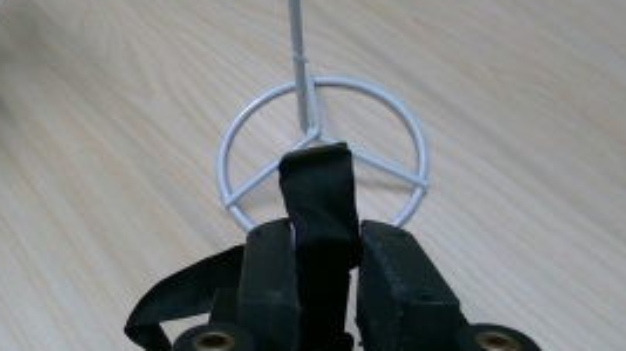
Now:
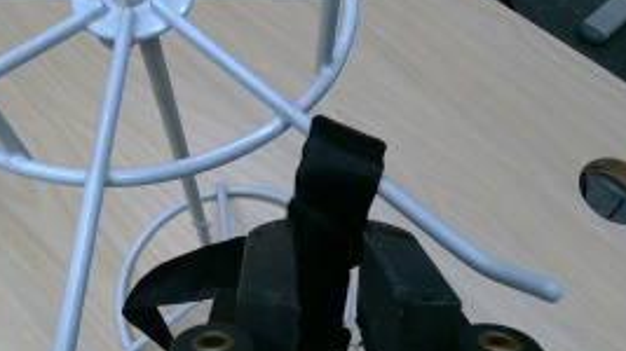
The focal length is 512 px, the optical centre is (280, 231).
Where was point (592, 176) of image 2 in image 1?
out of view
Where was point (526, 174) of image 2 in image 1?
[596, 63]
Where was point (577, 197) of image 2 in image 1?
out of view
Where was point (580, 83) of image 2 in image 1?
out of view
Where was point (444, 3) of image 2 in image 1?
out of view
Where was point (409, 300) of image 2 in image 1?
on the gripper
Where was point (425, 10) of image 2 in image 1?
out of view
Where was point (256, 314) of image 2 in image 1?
on the gripper
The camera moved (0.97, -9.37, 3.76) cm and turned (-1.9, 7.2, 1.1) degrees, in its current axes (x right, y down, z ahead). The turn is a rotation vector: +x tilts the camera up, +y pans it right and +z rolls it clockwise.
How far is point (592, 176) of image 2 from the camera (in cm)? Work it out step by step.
Same point in image 1: out of view, so can't triangulate
Estimated depth ≈ 34.9 cm
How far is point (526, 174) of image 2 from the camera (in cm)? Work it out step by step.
Same point in image 1: (596, 63)
Lens distortion: small
Without the rotation = (596, 63) rotated by (1.9, -7.2, -1.1) degrees = (513, 50)
Disparity in y = 50 - 174 = -124 px
Pixels from centre = 50 - 231 = -181 px
Depth = (focal length × move down - pixels from centre × move ahead) / disparity = (512 × (-9.37) - (-181) × 3.76) / (-124) = (-4797.44 - (-680.56)) / (-124) = -4116.88 / (-124) = 33.2 cm
